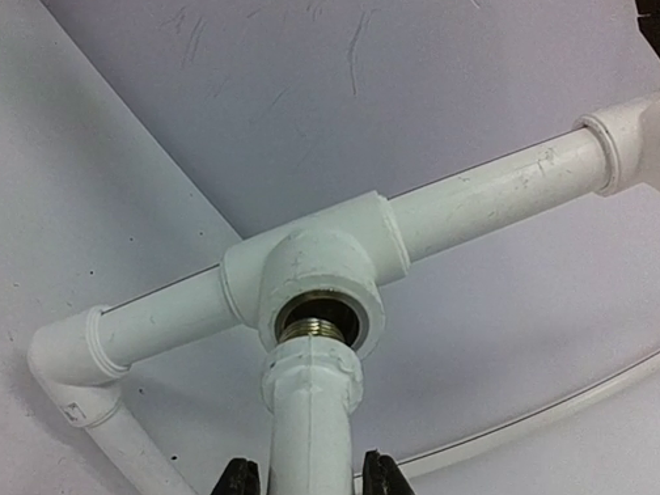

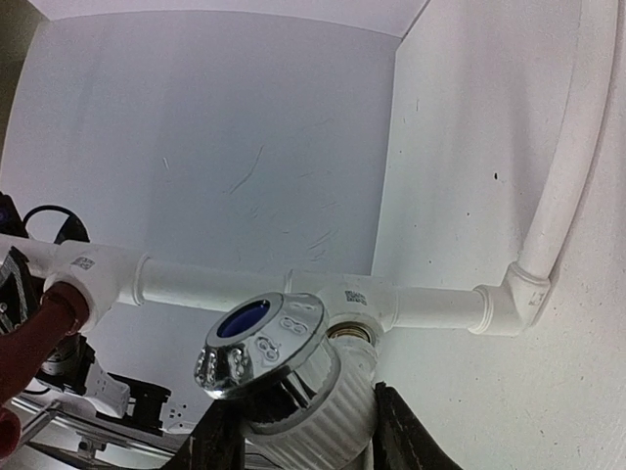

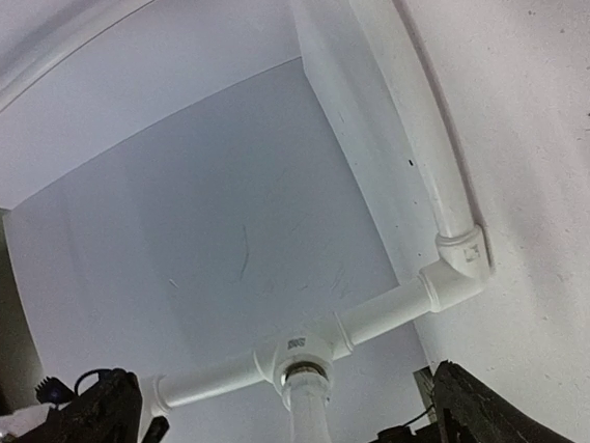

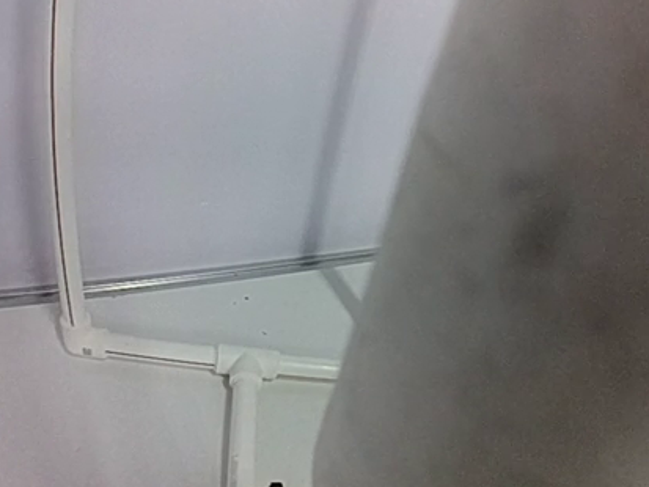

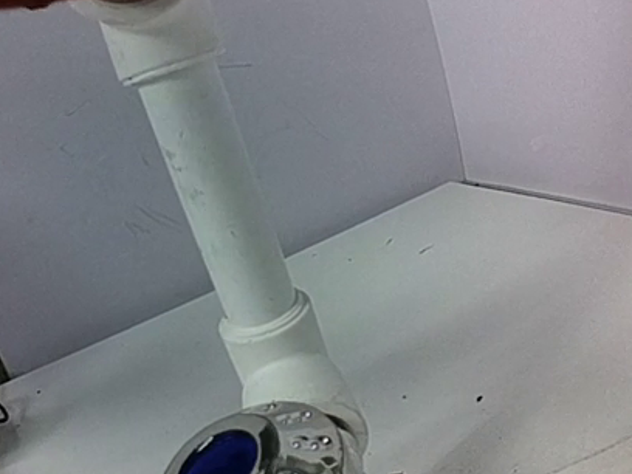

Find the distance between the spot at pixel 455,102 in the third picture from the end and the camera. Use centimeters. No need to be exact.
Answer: approx. 19 cm
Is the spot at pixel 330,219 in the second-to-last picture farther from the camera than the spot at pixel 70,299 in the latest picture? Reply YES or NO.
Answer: YES
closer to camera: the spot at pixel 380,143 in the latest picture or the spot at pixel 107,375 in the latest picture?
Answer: the spot at pixel 107,375 in the latest picture
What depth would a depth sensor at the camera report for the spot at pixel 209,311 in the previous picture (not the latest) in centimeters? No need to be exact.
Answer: approx. 60 cm
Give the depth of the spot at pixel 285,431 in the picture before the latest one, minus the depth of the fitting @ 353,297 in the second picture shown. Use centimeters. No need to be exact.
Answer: 33 cm
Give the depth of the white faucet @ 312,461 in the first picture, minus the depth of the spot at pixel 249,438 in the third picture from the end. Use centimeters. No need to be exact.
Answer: -63 cm
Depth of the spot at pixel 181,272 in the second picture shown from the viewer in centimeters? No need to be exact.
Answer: approx. 18 cm
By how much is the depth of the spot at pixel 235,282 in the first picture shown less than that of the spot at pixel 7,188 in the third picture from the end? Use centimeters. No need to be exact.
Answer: 57 cm
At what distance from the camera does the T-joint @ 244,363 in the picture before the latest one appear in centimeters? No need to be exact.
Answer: approx. 55 cm
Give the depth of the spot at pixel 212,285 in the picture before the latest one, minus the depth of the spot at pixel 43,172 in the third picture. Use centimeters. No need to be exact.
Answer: -12 cm
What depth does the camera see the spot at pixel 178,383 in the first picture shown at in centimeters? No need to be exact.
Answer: approx. 36 cm
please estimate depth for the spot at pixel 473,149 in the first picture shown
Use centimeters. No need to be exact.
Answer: approx. 72 cm
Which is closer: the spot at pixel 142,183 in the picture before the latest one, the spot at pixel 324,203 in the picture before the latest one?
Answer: the spot at pixel 142,183 in the picture before the latest one
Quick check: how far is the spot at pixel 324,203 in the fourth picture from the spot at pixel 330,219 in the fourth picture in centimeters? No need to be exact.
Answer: approx. 3 cm
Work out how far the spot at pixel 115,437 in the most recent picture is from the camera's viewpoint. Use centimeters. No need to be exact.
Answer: approx. 34 cm
